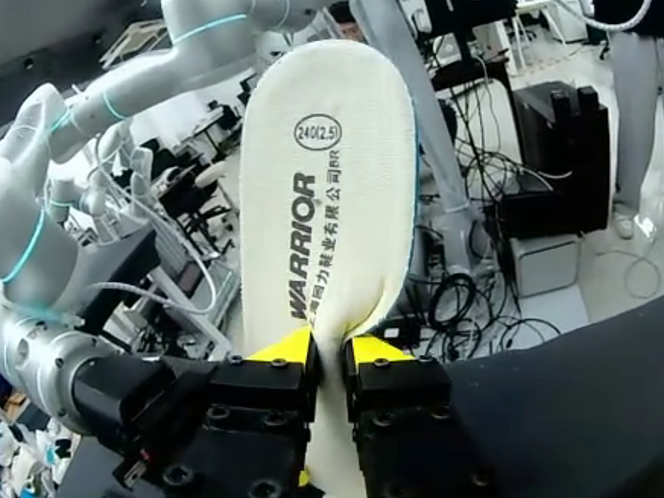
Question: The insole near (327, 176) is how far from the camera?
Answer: 106 millimetres.

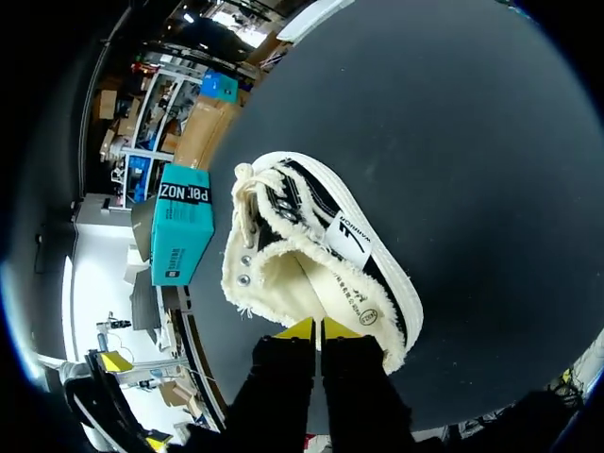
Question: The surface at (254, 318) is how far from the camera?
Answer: 298 millimetres.

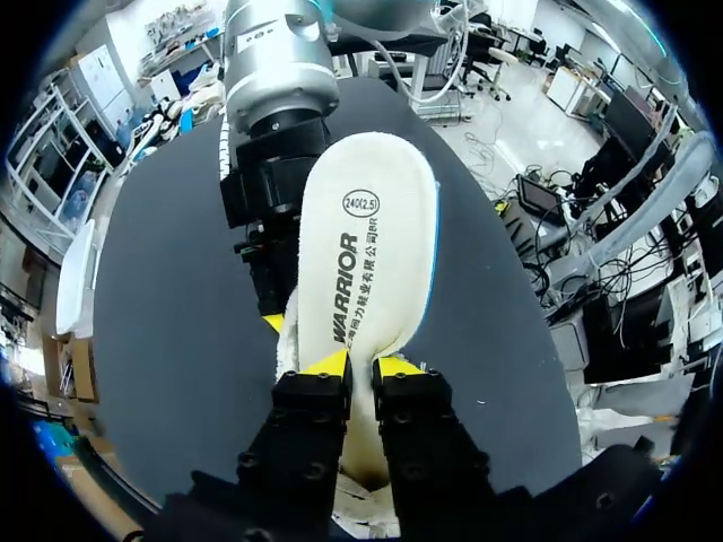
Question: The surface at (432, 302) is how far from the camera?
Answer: 229 millimetres.

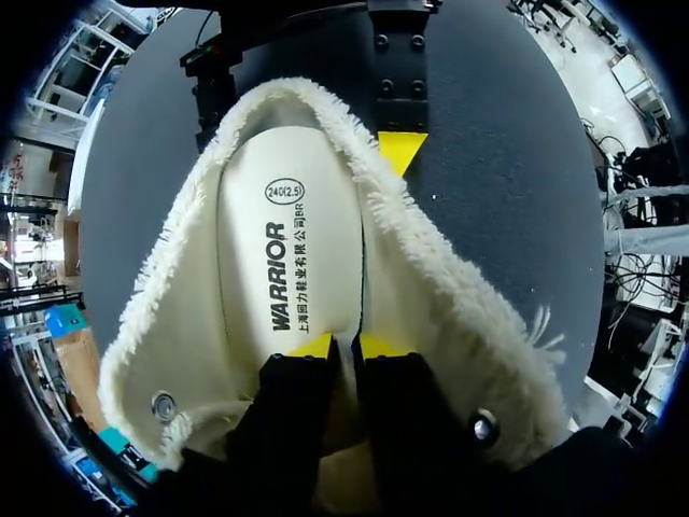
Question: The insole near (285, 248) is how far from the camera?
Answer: 97 millimetres.

